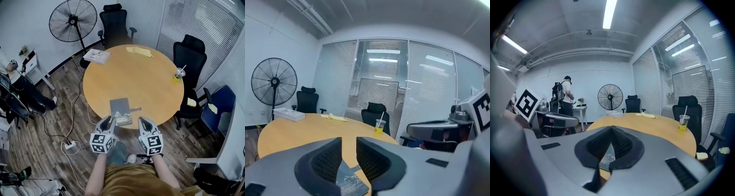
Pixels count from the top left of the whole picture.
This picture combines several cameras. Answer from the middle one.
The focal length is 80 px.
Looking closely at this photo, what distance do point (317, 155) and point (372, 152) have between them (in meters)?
0.053

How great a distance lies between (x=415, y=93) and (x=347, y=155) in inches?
58.41

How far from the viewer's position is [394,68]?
5.021 feet

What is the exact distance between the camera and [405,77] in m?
1.488

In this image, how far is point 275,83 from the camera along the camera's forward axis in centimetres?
75.0

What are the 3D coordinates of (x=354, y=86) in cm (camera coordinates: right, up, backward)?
(-25.3, 22.7, -163.1)

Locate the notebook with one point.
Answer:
(351, 188)

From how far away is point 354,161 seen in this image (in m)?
0.309

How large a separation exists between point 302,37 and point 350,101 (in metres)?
2.102

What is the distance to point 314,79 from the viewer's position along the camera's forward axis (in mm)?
1802

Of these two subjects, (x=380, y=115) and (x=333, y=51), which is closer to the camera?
(x=380, y=115)

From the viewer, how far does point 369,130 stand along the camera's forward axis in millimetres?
798

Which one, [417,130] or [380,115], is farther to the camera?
[380,115]

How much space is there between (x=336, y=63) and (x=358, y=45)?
658 mm

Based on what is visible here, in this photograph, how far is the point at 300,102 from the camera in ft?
4.305

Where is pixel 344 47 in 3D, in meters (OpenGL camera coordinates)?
(-0.504, 1.242, -1.713)

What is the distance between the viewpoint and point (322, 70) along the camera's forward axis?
1776mm

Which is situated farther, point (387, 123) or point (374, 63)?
point (374, 63)
